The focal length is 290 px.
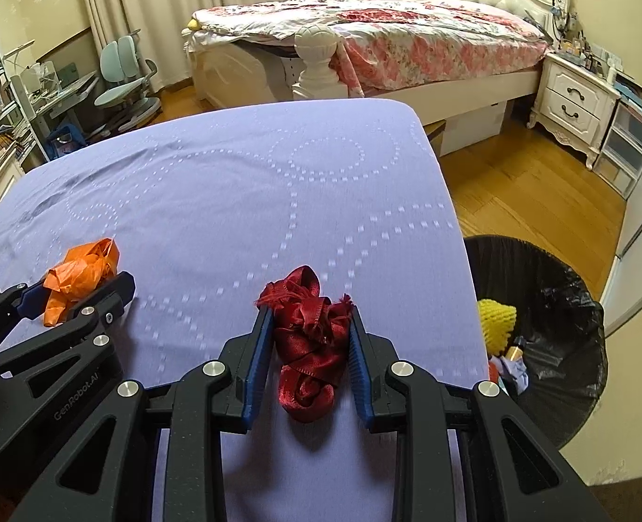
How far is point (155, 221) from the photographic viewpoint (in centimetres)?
18.4

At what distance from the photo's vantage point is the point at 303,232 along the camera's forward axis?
162mm

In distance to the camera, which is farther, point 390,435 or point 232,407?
point 390,435

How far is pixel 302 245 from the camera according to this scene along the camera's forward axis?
157 mm

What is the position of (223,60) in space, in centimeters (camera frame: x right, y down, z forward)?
(-43.8, -90.8, 103.0)

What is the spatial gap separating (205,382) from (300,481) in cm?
6.0

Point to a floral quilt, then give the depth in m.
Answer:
[403,40], 0.596 m

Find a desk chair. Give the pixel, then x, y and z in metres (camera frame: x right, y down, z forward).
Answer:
(127, 77), at (-1.558, -1.452, 1.579)

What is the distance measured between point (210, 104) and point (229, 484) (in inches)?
88.39

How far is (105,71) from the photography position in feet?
4.75

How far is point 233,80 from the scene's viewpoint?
1.06 meters

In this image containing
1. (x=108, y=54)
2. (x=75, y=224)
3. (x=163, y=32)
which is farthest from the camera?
(x=163, y=32)

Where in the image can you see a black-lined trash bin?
(557, 316)

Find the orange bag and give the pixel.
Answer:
(75, 283)

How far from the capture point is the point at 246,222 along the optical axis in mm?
172

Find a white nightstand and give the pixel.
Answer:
(576, 101)

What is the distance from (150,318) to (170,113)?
2.32 meters

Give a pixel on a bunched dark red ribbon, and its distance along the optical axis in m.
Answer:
[309,344], 0.102 m

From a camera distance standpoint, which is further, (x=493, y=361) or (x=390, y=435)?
(x=493, y=361)

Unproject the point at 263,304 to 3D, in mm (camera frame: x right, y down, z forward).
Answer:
(-23, 18, 115)

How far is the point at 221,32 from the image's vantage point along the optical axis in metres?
0.82

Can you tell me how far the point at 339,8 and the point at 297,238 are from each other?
110.5 centimetres

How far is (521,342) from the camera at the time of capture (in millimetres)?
309
